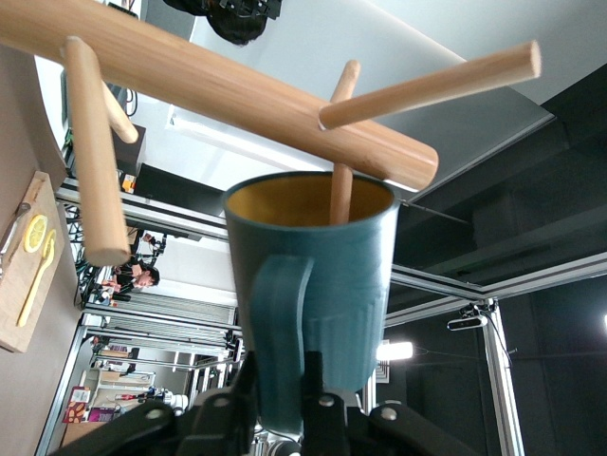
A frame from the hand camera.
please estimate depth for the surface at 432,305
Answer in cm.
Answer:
135.3 centimeters.
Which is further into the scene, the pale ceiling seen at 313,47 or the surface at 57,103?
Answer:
The pale ceiling seen at 313,47.
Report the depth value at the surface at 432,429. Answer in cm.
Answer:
10.2 centimeters.
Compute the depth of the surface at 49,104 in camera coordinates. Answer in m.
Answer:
0.547 meters.
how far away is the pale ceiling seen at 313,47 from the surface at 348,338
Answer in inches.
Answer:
109.5 inches.
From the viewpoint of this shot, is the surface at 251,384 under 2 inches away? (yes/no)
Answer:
No.
